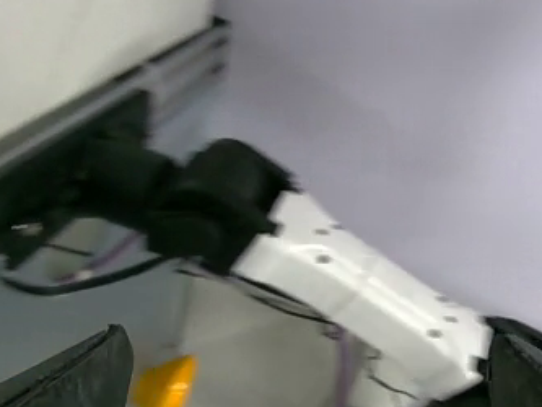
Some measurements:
Which object has the greater depth, the spot at pixel x=477, y=35 or the spot at pixel x=204, y=331? the spot at pixel x=204, y=331
What's the camera depth reading for the spot at pixel x=427, y=21? No need to be exact. Spell it out. sixty-five centimetres
Along the optical axis, what's the offset from the spot at pixel x=432, y=95 to the spot at pixel x=168, y=306? No need to be exact. Spell it out. twenty centimetres
What's the spatial distance between the spot at pixel x=404, y=7 and the spot at pixel x=204, y=331? No need to be exact. Spell it out. sixty-four centimetres
